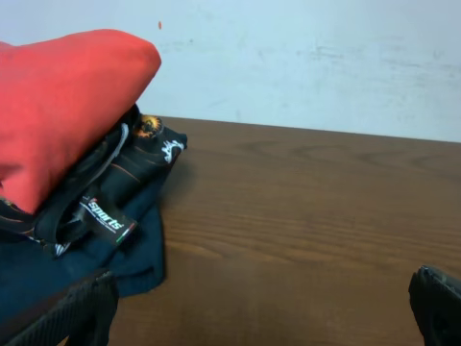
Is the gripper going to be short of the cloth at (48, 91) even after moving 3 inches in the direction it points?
yes

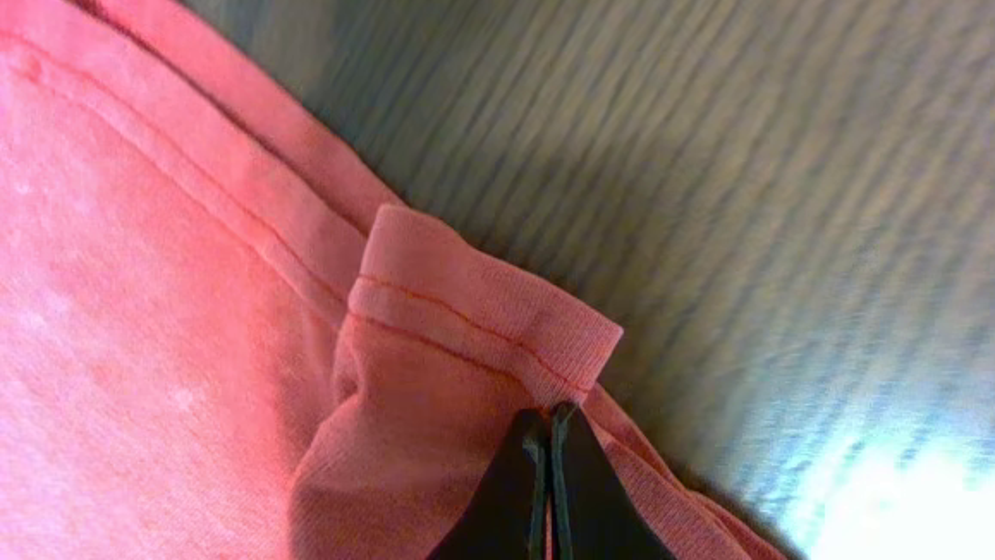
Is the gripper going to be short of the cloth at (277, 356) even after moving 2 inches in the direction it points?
no

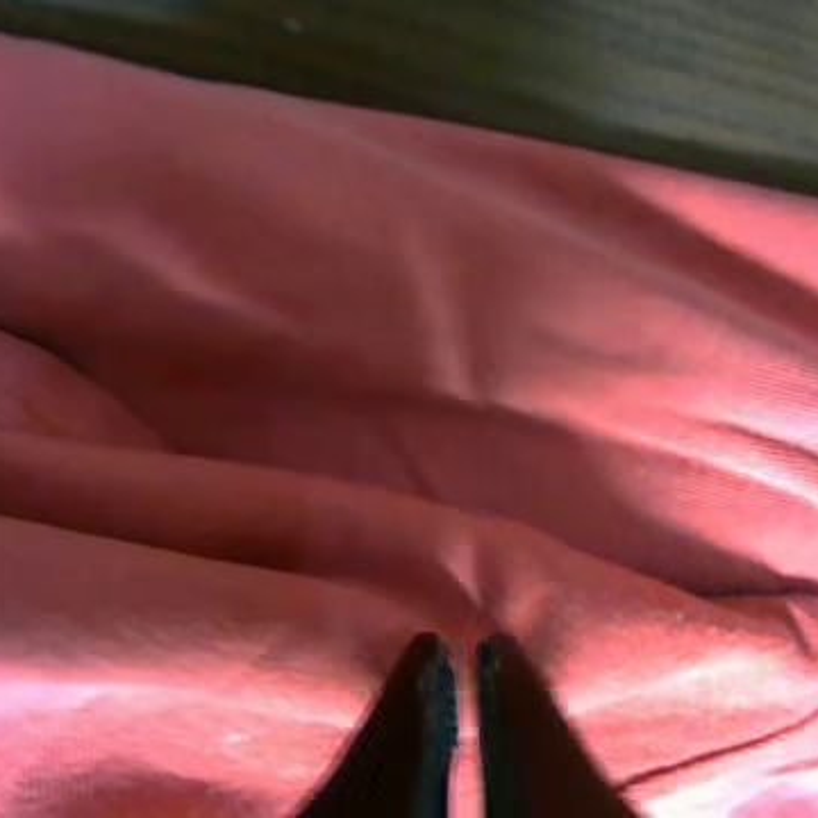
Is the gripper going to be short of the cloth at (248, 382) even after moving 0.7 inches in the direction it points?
yes

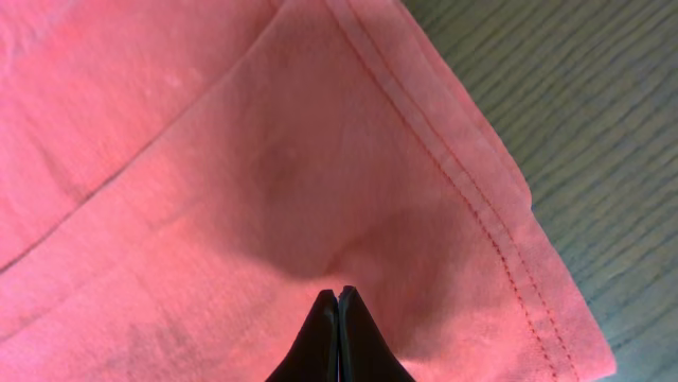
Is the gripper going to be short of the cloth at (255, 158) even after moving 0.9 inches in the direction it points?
yes

